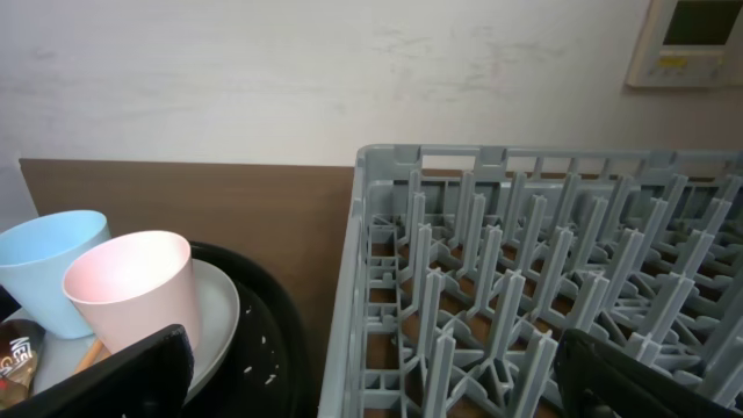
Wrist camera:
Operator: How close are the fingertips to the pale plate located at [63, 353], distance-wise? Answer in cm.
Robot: The distance separating the pale plate located at [63, 353] from the fingertips is 31.2 centimeters.
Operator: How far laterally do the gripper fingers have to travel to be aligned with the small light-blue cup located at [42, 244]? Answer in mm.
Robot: The left/right displacement of the small light-blue cup located at [42, 244] relative to the tool tip is 265 millimeters left.
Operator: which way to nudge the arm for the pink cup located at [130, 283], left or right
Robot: In the photo, the pink cup located at [130, 283] is found to the left of the gripper.
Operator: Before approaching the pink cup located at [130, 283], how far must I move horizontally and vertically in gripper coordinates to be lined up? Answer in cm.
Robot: In the gripper's frame, pointing the fingers straight at the pink cup located at [130, 283] calls for a shift of 18.1 centimeters left and 9.9 centimeters down.
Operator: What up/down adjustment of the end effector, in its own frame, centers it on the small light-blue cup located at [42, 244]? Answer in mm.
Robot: The up/down offset of the small light-blue cup located at [42, 244] from the tool axis, in the end effector's frame, is 81 millimeters down.
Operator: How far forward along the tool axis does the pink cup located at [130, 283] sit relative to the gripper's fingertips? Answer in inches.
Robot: The pink cup located at [130, 283] lies ahead of the gripper tips, along the gripper axis, by 6.3 inches.
